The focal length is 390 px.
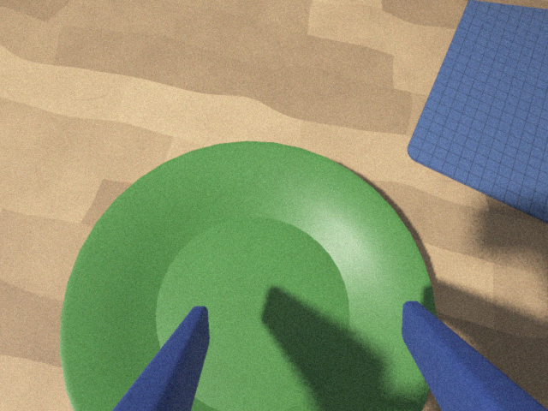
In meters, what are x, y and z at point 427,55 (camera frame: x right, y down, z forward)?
(0.114, -0.111, 0.289)

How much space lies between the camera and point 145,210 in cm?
20.8

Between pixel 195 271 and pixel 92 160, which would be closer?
pixel 195 271

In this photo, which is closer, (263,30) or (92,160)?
(92,160)

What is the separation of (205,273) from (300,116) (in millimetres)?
121

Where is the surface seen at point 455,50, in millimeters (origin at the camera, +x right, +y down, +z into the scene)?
(135, -115, 291)

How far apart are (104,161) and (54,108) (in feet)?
0.17

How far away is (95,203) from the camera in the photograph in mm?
225

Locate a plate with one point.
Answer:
[263,282]

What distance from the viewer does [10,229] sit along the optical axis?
215 mm

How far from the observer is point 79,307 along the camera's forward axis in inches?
7.24

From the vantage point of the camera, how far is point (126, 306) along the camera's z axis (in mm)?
196

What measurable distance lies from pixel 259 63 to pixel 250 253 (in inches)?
5.38

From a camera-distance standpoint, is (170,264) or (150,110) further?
(150,110)

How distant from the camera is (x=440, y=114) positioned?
268mm

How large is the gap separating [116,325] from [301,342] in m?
0.09

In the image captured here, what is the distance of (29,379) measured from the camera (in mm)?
189

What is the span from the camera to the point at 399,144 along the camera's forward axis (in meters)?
0.26
